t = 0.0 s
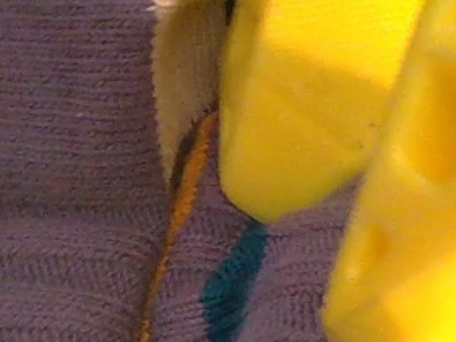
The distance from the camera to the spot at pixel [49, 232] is 10 centimetres.
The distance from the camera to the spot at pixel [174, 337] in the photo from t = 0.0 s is 10 centimetres.
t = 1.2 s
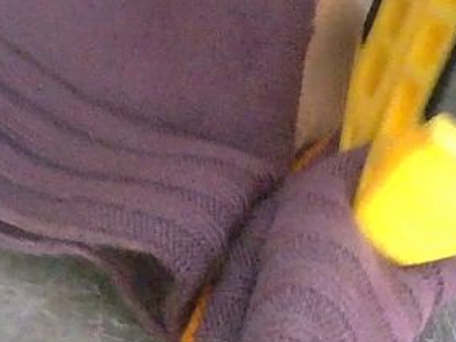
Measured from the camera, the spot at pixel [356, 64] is 14 centimetres away.
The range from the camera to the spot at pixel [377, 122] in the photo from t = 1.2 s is 13 centimetres.
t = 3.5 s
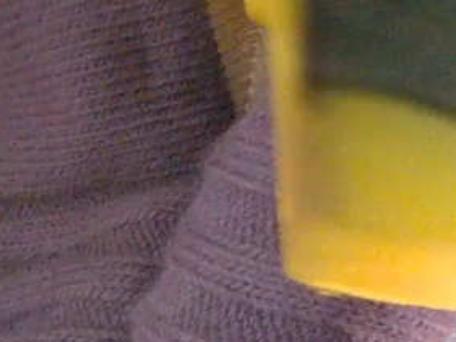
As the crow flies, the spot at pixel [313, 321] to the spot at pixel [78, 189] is 5 centimetres.
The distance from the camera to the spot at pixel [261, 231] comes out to 7 centimetres.
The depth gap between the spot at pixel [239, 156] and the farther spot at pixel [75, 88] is 3 centimetres.
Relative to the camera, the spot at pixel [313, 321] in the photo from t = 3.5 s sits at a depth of 7 centimetres.
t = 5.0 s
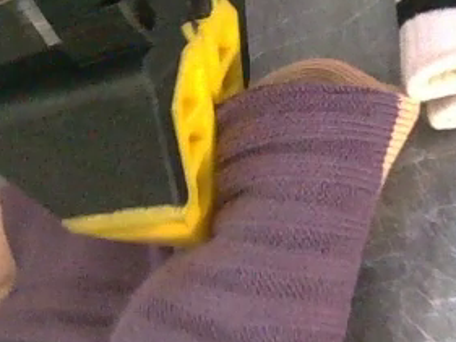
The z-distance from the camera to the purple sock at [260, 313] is 14 centimetres.
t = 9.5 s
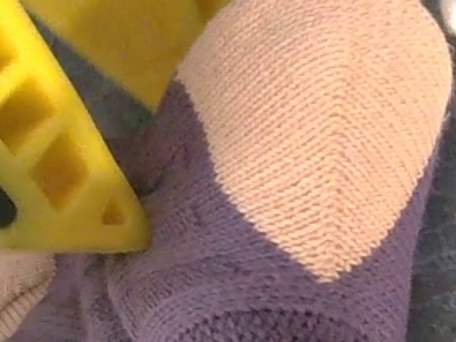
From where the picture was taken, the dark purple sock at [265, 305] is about 9 centimetres away.
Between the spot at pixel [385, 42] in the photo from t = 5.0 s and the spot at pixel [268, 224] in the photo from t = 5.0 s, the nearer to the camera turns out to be the spot at pixel [268, 224] in the photo from t = 5.0 s.
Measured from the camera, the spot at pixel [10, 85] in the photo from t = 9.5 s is 9 centimetres away.
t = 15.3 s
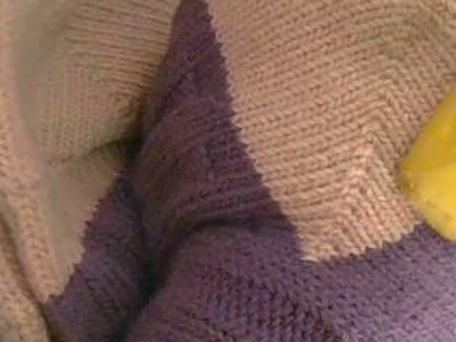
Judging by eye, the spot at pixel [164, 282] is 9 centimetres from the camera.
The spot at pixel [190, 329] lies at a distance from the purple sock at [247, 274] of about 1 centimetre.
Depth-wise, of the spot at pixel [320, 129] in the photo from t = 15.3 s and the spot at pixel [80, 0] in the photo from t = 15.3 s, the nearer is the spot at pixel [320, 129] in the photo from t = 15.3 s.
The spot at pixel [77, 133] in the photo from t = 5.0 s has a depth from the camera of 14 centimetres.
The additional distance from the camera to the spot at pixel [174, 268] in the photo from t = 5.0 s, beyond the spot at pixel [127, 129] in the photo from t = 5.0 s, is 2 centimetres.
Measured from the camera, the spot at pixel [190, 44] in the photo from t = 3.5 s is 11 centimetres away.
